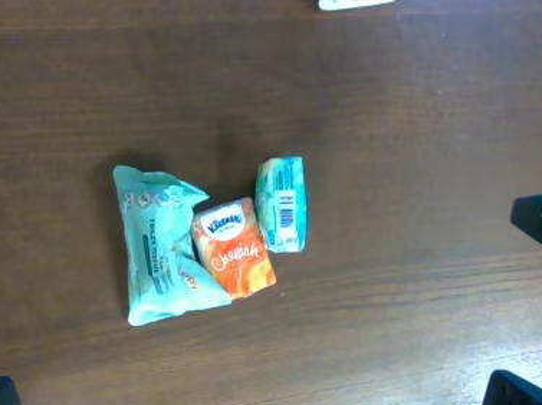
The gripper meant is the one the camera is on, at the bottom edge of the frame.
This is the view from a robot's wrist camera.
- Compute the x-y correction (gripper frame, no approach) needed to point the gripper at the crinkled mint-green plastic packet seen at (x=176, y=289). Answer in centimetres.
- Left by 6.1 centimetres, down by 12.2 centimetres.
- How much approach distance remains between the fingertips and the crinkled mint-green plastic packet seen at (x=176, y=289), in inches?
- 9.1 inches.
